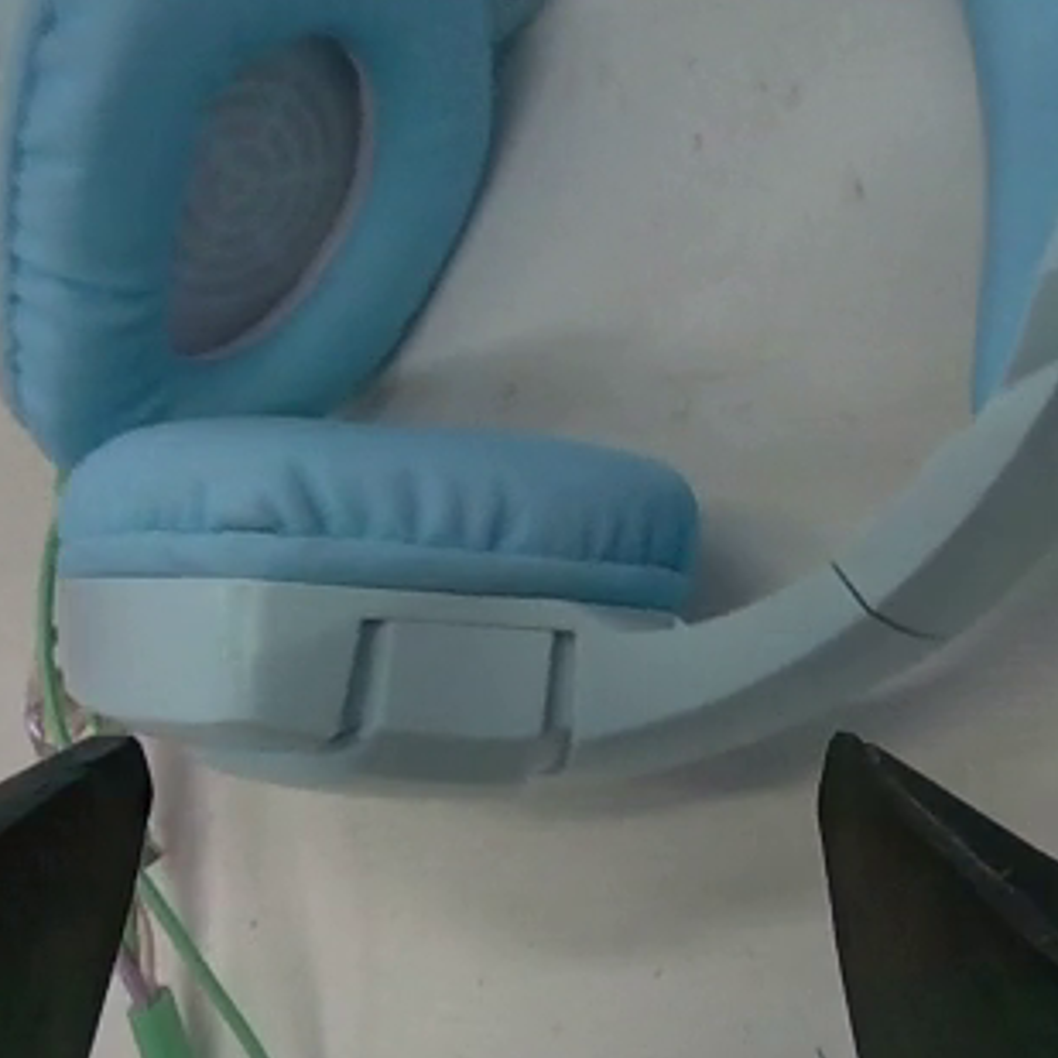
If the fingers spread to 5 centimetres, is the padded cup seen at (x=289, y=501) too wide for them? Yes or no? No
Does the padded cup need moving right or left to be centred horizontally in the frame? Right
